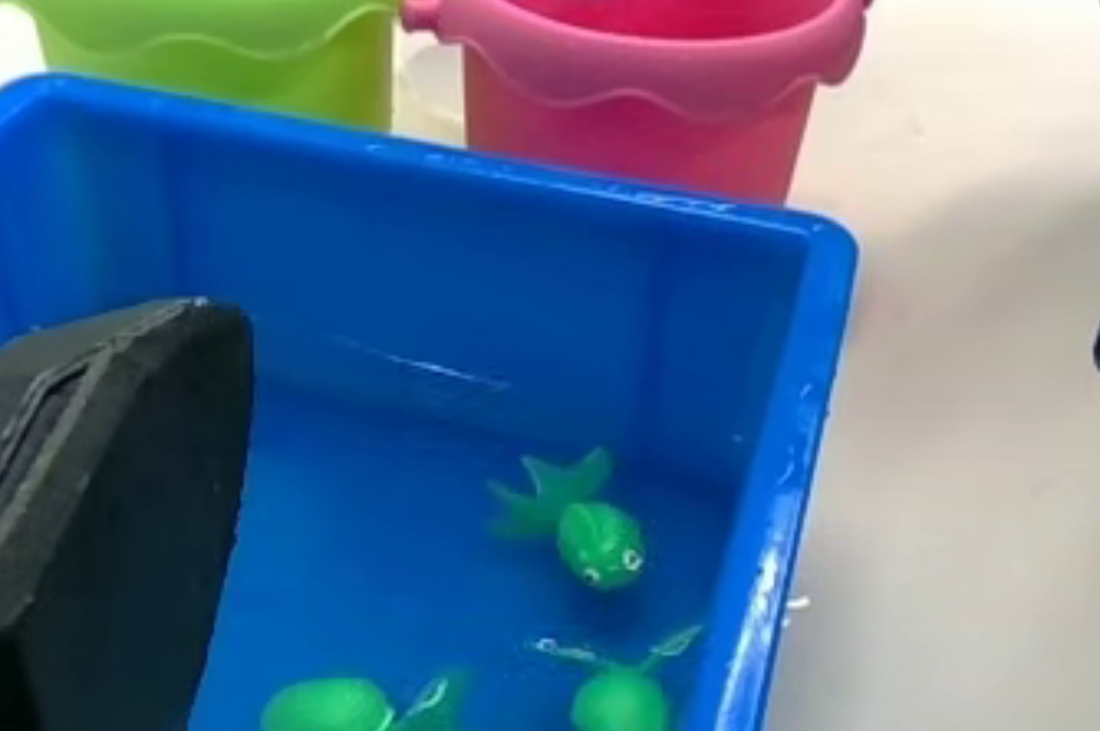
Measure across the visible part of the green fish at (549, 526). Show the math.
Physical size ≈ 2.9 cm
Opposite edges: (506, 533), (630, 515)
Size in pixels = √((630 − 506)² + (533 − 515)²) = 125 px
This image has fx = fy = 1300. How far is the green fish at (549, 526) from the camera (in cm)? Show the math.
Distance from the camera = focal length × physical size / size in pixels = 1300 × 2.9 / 125 = 30.2 cm
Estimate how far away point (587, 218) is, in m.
0.274
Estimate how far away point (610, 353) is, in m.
0.288
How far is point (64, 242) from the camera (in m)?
0.308
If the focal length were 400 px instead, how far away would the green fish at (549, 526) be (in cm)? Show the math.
Distance from the camera = focal length × physical size / size in pixels = 400 × 2.9 / 125 = 9.3 cm
